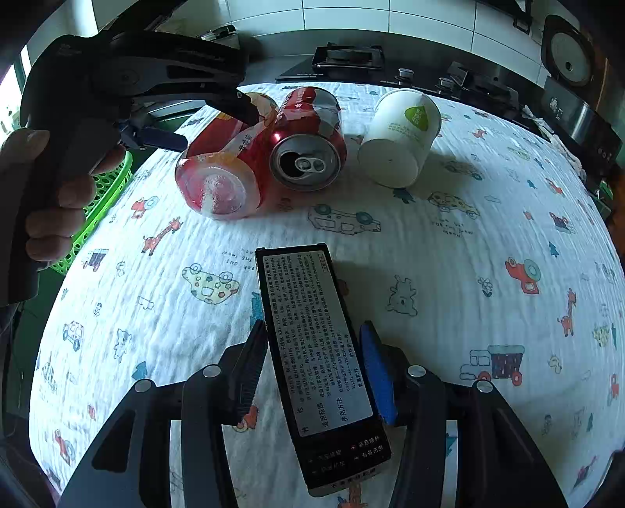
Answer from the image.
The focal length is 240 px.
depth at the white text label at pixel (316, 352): 4 in
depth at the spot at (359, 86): 14 in
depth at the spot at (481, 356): 5 in
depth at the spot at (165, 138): 7 in
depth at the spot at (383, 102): 7 in
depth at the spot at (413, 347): 5 in
